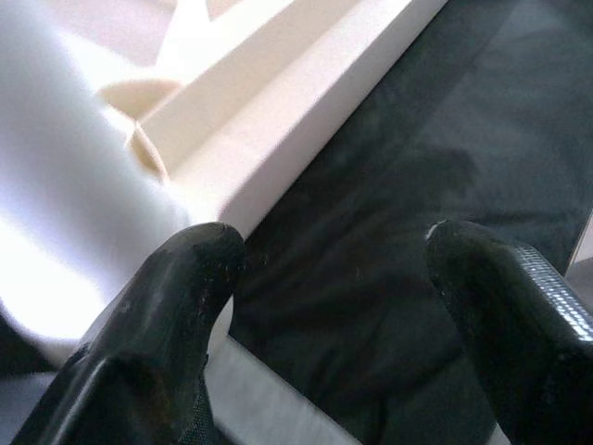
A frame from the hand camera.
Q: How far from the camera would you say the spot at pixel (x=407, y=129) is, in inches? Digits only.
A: 11.7
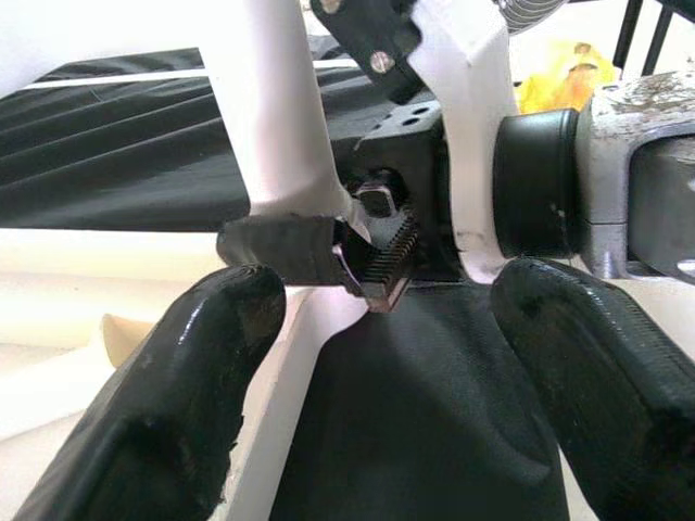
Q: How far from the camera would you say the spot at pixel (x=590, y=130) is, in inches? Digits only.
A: 4.0
